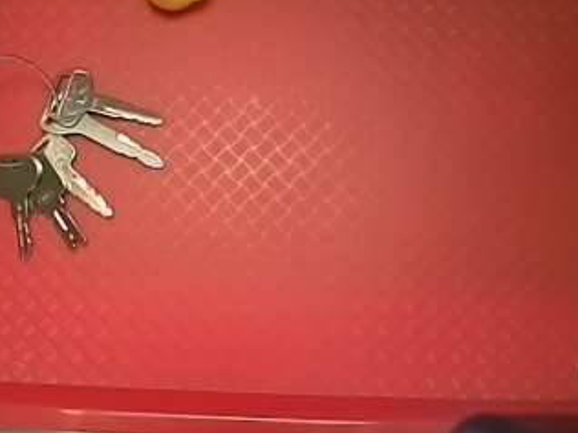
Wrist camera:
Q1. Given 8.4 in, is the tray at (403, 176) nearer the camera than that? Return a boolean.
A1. False

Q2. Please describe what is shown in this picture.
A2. The picture shows a bunch of metal keys on a ring lying on a red textured surface, with part of a yellow object visible at the top edge.

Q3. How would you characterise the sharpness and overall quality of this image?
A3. Slightly soft and low resolution

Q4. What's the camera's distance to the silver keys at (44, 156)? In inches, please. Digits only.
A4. 10.9

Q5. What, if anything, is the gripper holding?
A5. Nothing visible

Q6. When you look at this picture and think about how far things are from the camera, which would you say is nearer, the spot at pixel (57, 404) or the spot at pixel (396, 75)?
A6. spot at pixel (57, 404)

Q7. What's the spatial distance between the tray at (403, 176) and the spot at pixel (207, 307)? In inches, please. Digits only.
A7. 4.4

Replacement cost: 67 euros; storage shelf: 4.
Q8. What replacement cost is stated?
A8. The stated replacement cost is 67 euros.

